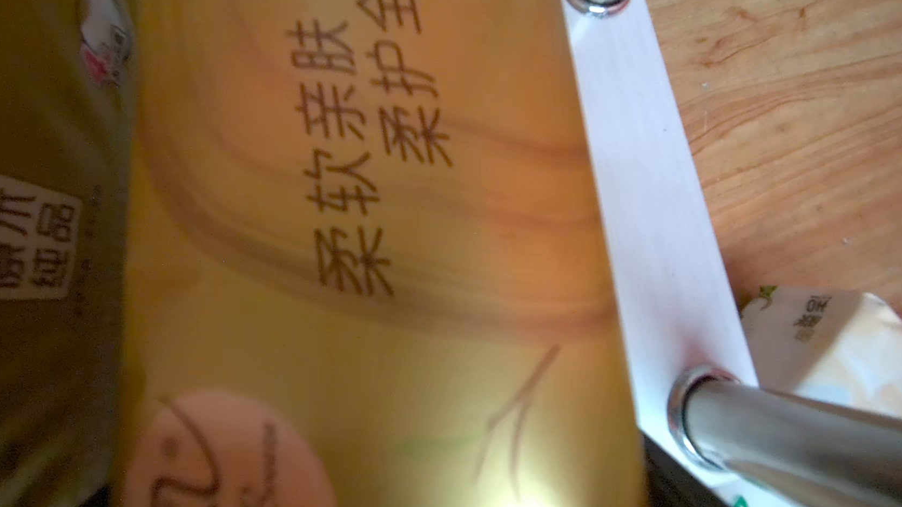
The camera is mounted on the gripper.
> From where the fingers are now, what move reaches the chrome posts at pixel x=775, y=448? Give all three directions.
10.0 centimeters to the right; 0.8 centimeters down; 0.3 centimeters back.
